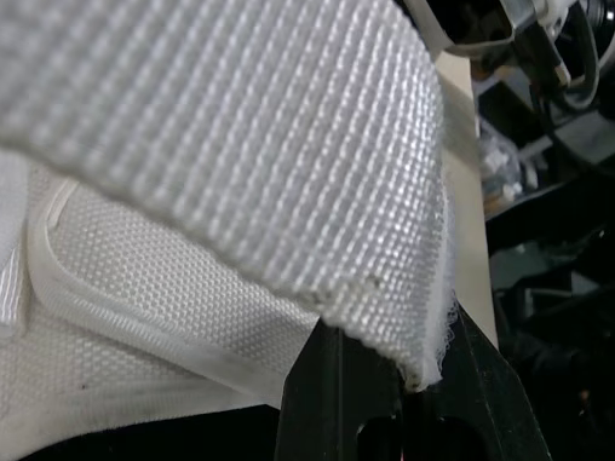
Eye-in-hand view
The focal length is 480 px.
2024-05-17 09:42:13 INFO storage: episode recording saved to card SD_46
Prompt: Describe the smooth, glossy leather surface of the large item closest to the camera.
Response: The large item closest to the camera isn't smooth leather; it has a bumpy, woven fabric texture.

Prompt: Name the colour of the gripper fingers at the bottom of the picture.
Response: The gripper fingers are black.

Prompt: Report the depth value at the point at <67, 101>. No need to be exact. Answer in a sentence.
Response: I'd estimate 5 centimeters.

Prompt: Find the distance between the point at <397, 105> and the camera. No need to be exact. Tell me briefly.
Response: Looks like 6 centimeters.

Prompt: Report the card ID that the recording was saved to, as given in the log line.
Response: The recording was saved to card SD_46.

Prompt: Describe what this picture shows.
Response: A close-up of white woven fabric with a slightly frayed edge near a black gripper, with more white textile pieces below it and a dark, cluttered area with cables and equipment on the right.

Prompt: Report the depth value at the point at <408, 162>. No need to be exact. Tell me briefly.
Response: 6 centimeters or so.

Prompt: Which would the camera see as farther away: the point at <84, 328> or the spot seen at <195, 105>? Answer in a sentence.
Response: The more distant is the point at <84, 328>.

